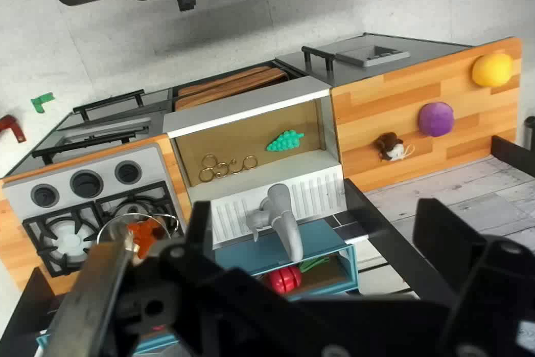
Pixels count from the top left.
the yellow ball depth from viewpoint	73.2 cm
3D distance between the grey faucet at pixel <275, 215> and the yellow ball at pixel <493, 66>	51.8 cm
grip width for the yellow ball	7.4 cm
